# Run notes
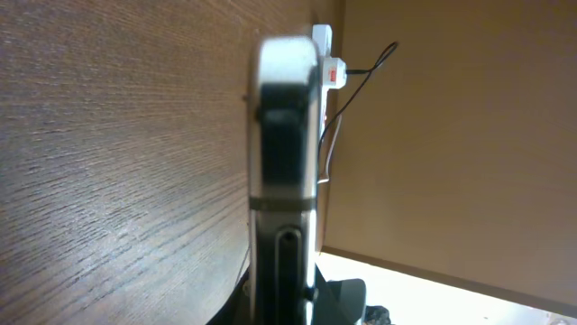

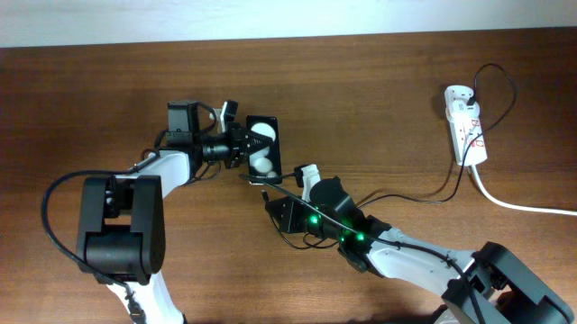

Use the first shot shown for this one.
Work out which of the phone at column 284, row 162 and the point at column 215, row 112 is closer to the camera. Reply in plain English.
The phone at column 284, row 162, by the look of it.
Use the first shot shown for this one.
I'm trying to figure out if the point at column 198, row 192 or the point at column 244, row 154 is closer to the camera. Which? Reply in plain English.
The point at column 198, row 192 is closest.
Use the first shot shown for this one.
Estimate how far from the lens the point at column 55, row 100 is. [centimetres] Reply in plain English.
11.4cm from the camera.
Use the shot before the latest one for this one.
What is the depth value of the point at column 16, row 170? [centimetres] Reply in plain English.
Approximately 10.5cm.
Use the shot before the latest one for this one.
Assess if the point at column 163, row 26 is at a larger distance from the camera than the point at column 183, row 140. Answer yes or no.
No.
